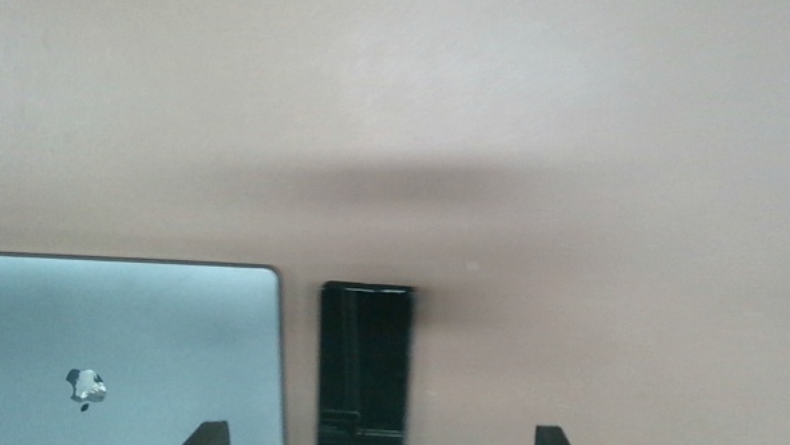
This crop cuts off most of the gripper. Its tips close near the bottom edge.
Q1. In gripper-forward terms, how far away is the phone from the tips? Give it in inches. A rough figure will do. Leave out the unit.
A1. 9

Q2. In the photo, does the phone appear to the left of the hand? Yes or no?
A2. Yes.

